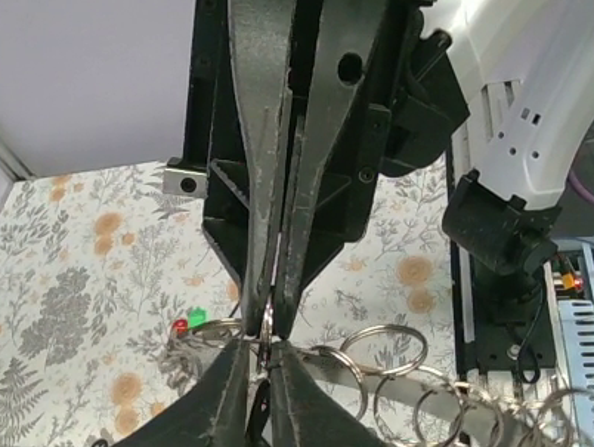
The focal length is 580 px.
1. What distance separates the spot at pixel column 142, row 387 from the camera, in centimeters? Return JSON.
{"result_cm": 63.9}
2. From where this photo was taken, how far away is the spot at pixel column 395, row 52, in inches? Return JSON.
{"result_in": 8.3}
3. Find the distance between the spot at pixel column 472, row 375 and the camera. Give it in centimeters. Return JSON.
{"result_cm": 55.2}
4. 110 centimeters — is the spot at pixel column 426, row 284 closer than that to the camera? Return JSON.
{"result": true}
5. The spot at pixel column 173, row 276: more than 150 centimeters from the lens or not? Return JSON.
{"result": false}
